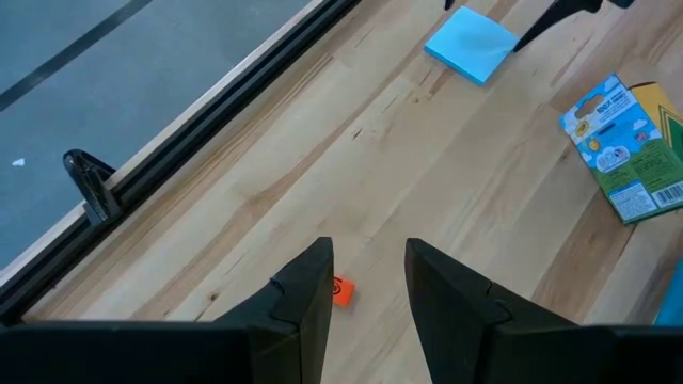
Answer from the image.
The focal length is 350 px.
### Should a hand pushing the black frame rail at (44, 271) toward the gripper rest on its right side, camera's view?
no

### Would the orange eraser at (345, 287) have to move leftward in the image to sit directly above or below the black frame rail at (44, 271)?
yes

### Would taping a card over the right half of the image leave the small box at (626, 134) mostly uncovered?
no

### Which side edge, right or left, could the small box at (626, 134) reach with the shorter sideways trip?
right

